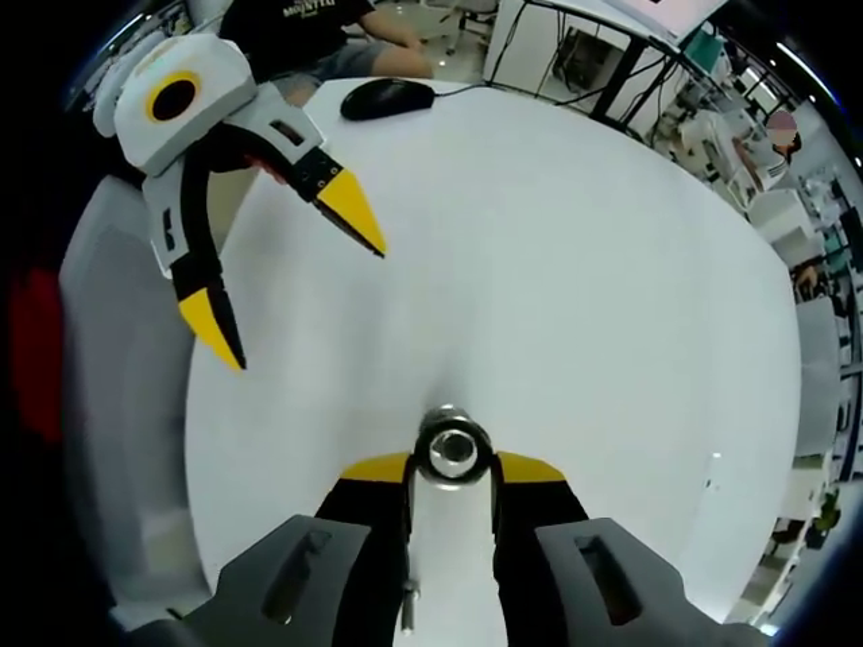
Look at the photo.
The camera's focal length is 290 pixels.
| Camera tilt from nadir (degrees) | 13 |
